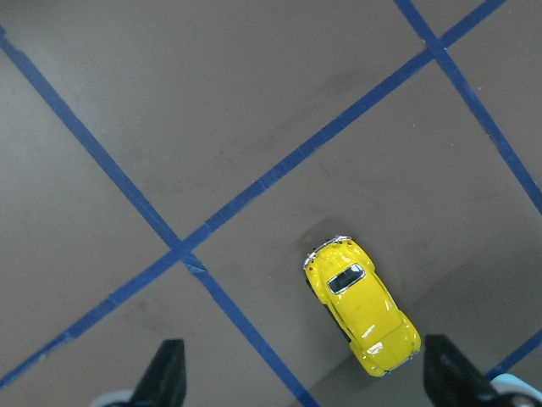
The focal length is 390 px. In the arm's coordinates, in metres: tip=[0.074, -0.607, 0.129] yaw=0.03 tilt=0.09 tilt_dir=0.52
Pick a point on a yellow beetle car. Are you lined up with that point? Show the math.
Yellow beetle car: at (384, 339)
Going straight down, the gripper lands at: (275, 271)
Offset right in the picture ≈ 0.074 m
Offset up in the picture ≈ -0.044 m
Picture right, in the arm's axes = (cos(yaw), sin(yaw)) = (cos(0.03), sin(0.03)) = (1.000, 0.030)
Picture up, in the arm's axes = (-sin(yaw), cos(yaw)) = (-0.030, 1.000)
Move = offset right × picture right + offset up × picture up = 0.074 × (1.000, 0.030) + (-0.044) × (-0.030, 1.000) = (0.075, -0.042) m
Target = tip + move = (0.074, -0.607) + (0.075, -0.042) = (0.149, -0.649) m
Length of the move = √(0.075² + (-0.042)²) = 0.086 m
Lined up (within 0.02 m)? 0.086 ≥ 0.02, so no
